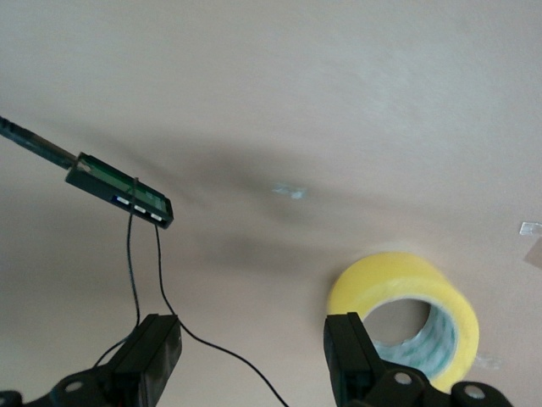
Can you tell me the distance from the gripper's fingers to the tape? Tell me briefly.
Estimated at 8.0 inches.

